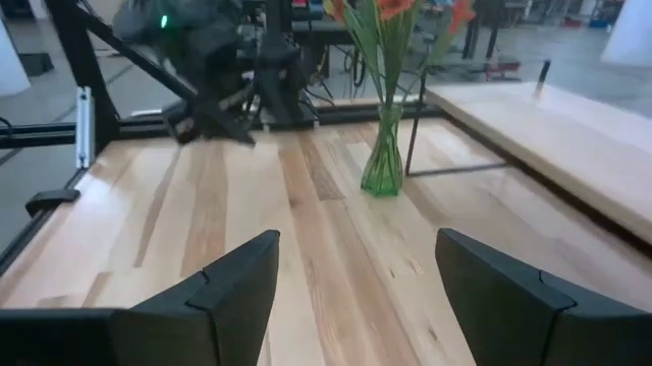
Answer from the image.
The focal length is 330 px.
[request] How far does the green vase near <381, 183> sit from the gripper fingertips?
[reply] 39.0 cm
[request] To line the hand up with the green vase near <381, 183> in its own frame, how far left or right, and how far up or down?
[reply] right 6.9 cm, then down 11.6 cm
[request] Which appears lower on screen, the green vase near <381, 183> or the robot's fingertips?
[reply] the robot's fingertips
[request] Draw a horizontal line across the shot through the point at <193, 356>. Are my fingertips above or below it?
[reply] above
